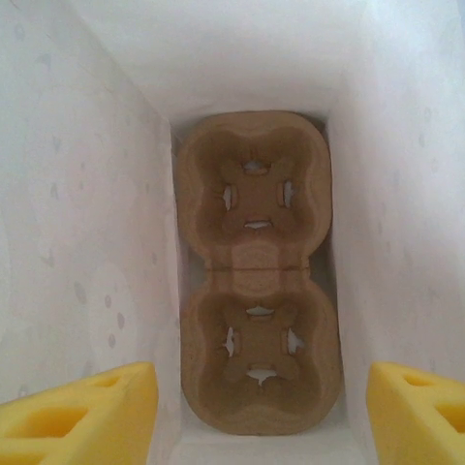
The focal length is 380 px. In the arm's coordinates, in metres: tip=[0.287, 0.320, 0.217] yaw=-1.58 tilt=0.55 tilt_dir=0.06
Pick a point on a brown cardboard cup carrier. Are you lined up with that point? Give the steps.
Brown cardboard cup carrier: at (258, 320)
Spot straight below the gripper: (271, 309)
Error right in the picture ≈ -0.010 m
Error up in the picture ≈ -0.009 m
Picture right, in the arm's axes = (cos(yaw), sin(yaw)) = (cos(-1.58), sin(-1.58)) = (-0.009, -1.000)
Picture up, in the arm's axes = (-sin(yaw), cos(yaw)) = (1.000, -0.009)
Move = error right * picture right + error up * picture up = -0.010 * (-0.009, -1.000) + (-0.009) * (1.000, -0.009) = (-0.009, 0.010) m
Goal = tip + move = (0.287, 0.320) + (-0.009, 0.010) = (0.278, 0.330) m
Length of the move = sqrt((-0.009)^2 + 0.010^2) = 0.013 m
Lined up (within 0.02 m)? 0.013 < 0.02, so yes
